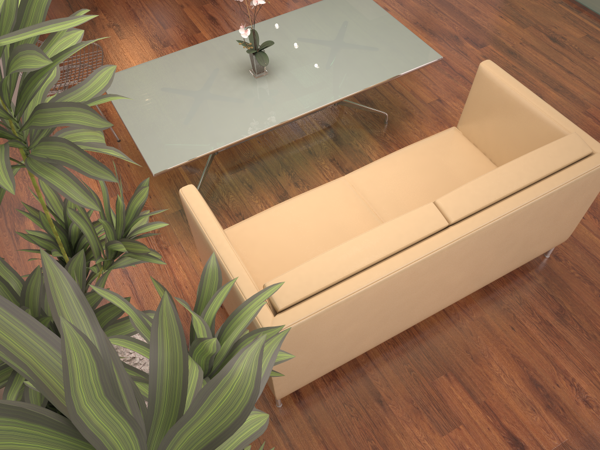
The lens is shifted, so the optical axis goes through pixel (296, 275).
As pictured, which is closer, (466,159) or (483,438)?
(483,438)

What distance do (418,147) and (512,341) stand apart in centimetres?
117

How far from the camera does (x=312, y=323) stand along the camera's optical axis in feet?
6.40

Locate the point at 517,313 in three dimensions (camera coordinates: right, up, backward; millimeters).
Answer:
(1187, -207, -2779)

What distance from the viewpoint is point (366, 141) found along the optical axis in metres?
3.55

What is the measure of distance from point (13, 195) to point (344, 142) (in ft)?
7.31

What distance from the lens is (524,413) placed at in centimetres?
248

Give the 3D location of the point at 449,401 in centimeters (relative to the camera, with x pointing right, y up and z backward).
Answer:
(75, -62, -253)

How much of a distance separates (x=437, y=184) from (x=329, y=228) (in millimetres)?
651

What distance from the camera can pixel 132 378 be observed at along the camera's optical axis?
1.18 meters

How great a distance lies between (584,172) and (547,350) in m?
0.93

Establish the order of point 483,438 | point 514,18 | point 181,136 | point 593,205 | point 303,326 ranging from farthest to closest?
point 514,18 → point 593,205 → point 181,136 → point 483,438 → point 303,326

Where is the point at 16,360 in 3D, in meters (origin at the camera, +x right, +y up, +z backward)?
(-0.28, -0.08, -0.51)

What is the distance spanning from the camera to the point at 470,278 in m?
2.47

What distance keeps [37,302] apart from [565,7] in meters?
4.81

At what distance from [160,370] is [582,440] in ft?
7.56

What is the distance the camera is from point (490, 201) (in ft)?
7.08

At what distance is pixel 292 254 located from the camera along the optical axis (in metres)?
2.53

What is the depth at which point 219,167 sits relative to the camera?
3464 mm

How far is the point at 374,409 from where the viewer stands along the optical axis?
99.3 inches

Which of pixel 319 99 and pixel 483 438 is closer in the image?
pixel 483 438

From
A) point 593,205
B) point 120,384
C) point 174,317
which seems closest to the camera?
point 120,384

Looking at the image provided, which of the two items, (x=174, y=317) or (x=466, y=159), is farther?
(x=466, y=159)
